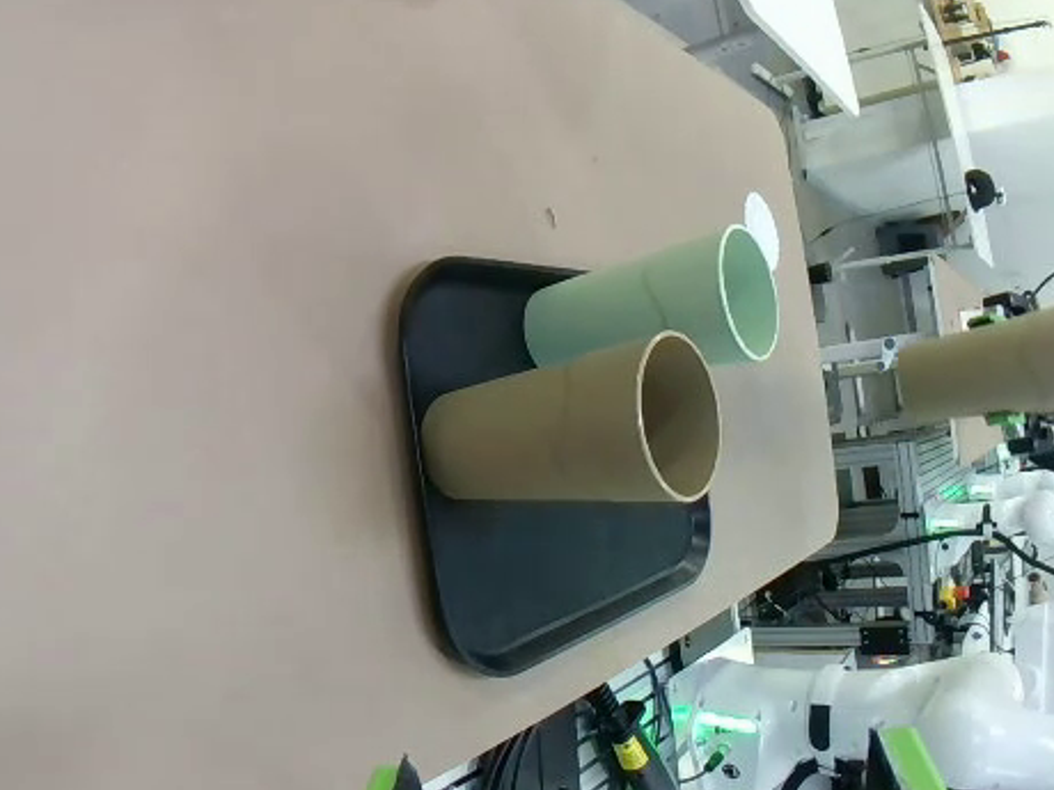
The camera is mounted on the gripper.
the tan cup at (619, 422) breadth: 0.071 meters.
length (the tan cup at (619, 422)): 0.169 meters.
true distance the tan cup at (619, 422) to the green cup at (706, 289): 0.132 meters.
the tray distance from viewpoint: 0.549 meters.
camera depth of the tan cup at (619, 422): 0.386 meters.
